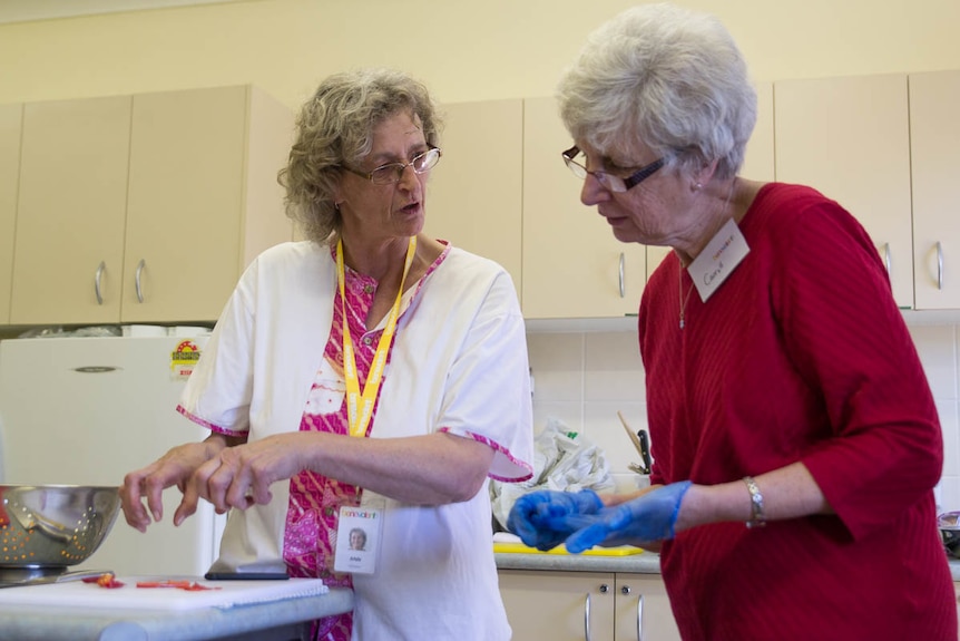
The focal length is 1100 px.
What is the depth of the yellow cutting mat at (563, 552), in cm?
277.7
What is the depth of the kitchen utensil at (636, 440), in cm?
319.7
